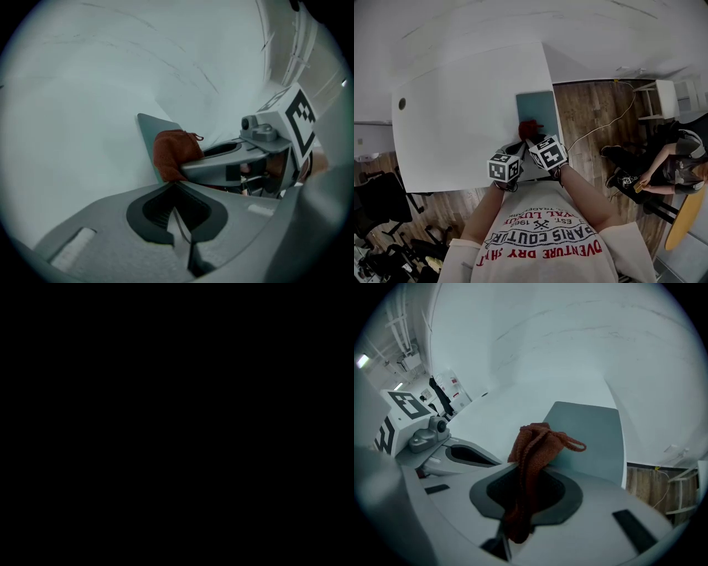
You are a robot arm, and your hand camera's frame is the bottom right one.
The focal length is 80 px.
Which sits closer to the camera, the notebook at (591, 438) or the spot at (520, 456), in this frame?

The spot at (520, 456).

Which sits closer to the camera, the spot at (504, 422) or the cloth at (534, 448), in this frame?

The cloth at (534, 448).

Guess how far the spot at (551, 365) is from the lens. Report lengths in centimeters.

36.0 cm.

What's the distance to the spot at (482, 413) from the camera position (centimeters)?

37.7 cm.

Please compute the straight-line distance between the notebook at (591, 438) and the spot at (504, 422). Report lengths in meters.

0.229 m.

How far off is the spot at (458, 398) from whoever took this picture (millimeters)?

1056 mm.

